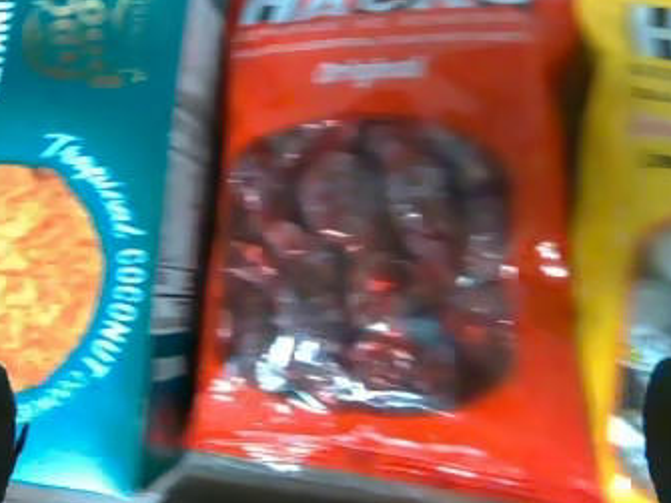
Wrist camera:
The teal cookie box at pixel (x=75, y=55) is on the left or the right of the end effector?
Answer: Horizontally, the teal cookie box at pixel (x=75, y=55) is offset from the gripper to the left.
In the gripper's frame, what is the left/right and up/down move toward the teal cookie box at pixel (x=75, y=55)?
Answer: The alignment correction needed for the teal cookie box at pixel (x=75, y=55) in the gripper's frame is 2.7 inches left and 1.0 inches up.
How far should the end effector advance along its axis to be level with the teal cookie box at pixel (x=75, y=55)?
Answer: The approach depth from the fingertips to the teal cookie box at pixel (x=75, y=55) is about 4.2 inches.
